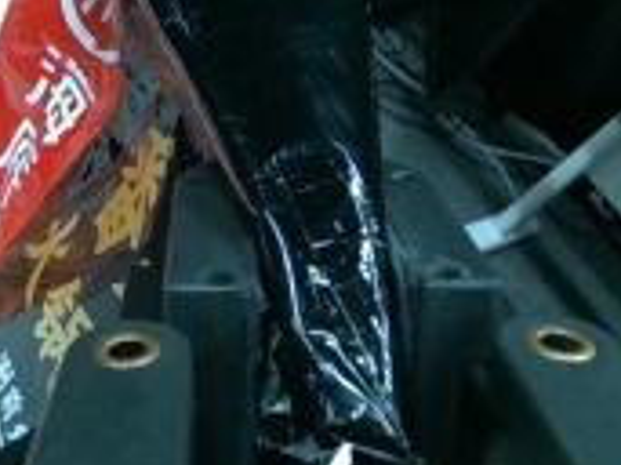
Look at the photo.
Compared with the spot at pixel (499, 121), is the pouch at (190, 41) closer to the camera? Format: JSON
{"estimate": true}
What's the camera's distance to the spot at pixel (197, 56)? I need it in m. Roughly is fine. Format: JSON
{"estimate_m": 0.09}
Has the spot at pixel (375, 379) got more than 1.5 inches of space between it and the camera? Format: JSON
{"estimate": true}
